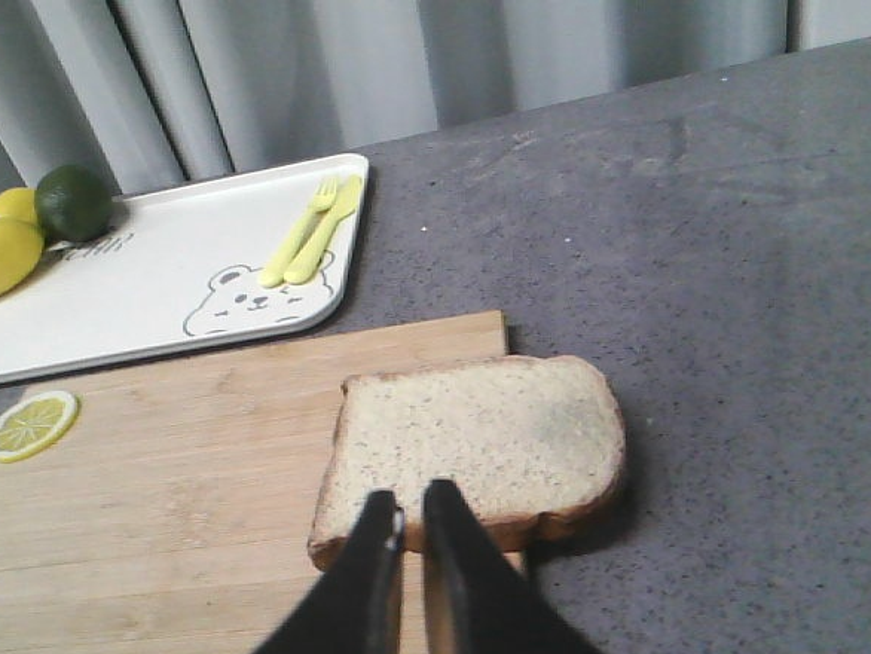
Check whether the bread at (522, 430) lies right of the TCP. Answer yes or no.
yes

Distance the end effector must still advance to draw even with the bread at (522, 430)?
0.197 metres

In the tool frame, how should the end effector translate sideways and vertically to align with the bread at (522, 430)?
right 0.049 metres, down 0.083 metres

